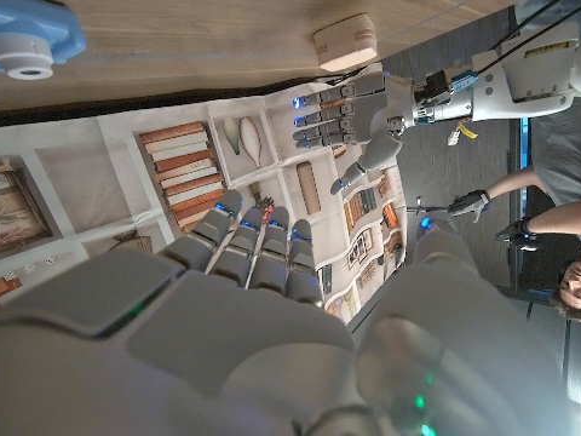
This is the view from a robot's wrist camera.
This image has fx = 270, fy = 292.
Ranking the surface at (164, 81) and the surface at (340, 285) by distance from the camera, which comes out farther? The surface at (340, 285).
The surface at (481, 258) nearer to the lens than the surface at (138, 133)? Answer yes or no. No.
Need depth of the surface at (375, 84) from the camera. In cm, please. ~38.8cm.
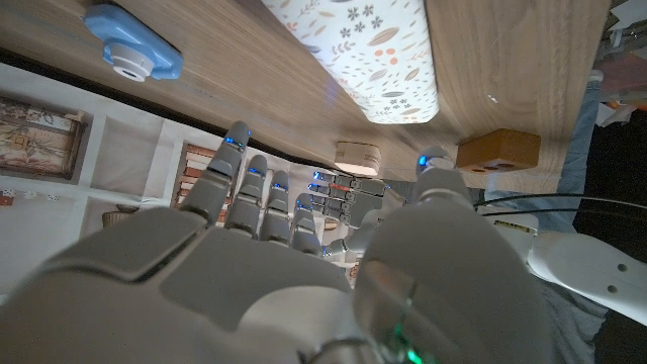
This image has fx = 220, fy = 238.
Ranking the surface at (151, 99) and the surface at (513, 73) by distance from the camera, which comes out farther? The surface at (151, 99).
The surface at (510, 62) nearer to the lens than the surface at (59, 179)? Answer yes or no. Yes.
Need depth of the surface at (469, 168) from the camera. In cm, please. ~36.2cm.
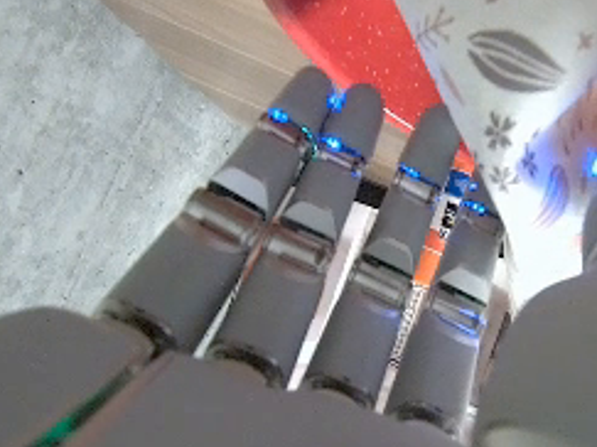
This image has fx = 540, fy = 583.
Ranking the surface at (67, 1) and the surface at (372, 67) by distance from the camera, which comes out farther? The surface at (67, 1).
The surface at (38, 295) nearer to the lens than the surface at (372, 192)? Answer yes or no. Yes.
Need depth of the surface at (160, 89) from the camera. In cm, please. ~67.0cm.
